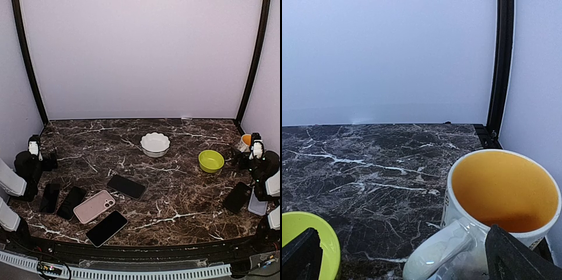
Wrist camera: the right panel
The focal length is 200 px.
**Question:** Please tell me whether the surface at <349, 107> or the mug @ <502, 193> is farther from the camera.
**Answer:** the surface at <349, 107>

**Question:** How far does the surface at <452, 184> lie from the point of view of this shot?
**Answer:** approximately 13.7 cm

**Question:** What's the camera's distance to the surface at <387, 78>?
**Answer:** approximately 45.0 cm

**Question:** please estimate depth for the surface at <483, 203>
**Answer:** approximately 19.0 cm

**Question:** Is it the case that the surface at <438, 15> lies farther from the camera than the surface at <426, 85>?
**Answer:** no

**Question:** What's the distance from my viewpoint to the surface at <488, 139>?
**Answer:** approximately 43.4 cm

